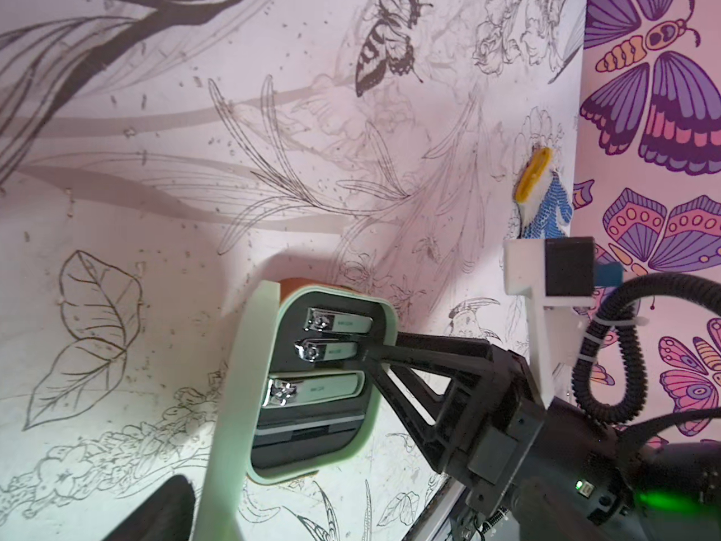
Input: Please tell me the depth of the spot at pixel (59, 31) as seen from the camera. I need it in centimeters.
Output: 12.9 cm.
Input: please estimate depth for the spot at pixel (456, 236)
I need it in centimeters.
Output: 33.2 cm.
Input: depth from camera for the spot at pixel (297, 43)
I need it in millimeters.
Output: 193 mm.
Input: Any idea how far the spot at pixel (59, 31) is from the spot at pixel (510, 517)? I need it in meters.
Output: 0.670 m.
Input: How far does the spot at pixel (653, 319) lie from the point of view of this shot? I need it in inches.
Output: 22.5 in.
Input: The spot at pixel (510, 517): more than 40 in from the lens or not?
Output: No.
